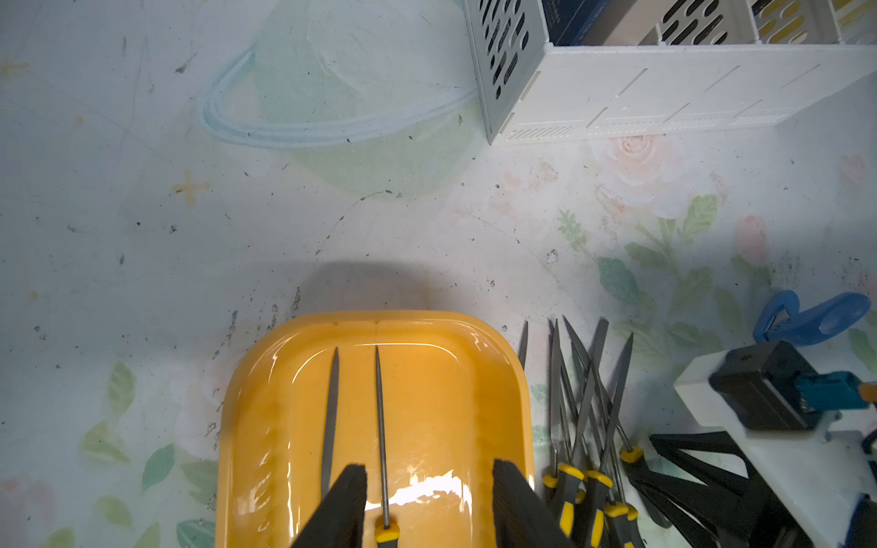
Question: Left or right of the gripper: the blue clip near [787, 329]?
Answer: right

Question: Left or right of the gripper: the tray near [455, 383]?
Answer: right

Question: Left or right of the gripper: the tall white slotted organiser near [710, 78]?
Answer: right

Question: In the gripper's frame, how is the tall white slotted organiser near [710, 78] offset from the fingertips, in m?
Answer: 0.213 m right, then 0.119 m up, then 0.214 m forward

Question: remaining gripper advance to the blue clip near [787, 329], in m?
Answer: 0.170 m

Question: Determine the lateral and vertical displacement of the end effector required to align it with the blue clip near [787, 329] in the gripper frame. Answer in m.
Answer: 0.322 m right, then 0.063 m down

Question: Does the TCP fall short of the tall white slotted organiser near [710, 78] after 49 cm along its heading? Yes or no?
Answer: no

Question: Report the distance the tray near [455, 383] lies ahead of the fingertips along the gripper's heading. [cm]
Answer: 12.1 cm

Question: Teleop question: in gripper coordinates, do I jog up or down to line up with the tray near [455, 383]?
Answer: down

